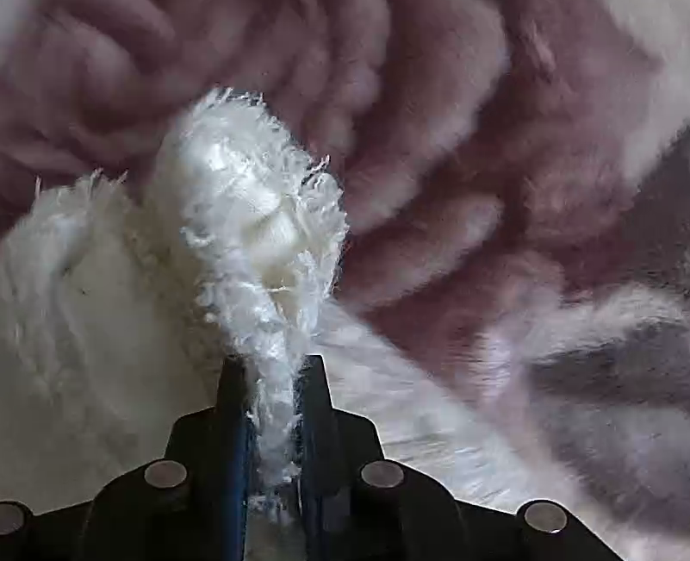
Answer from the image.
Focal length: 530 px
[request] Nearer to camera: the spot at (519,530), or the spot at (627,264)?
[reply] The spot at (519,530).
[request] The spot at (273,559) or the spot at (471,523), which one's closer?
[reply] The spot at (471,523).
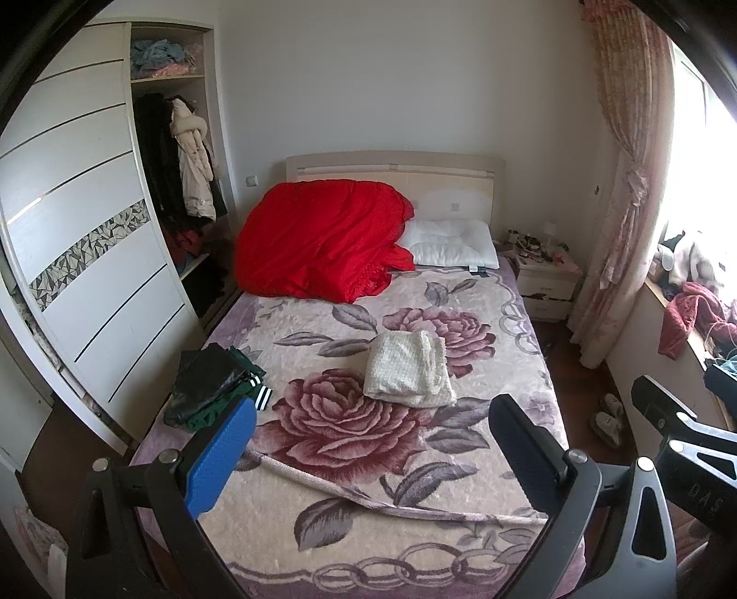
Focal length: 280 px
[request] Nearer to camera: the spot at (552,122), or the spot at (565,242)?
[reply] The spot at (552,122).
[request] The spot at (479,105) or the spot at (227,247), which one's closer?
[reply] The spot at (479,105).
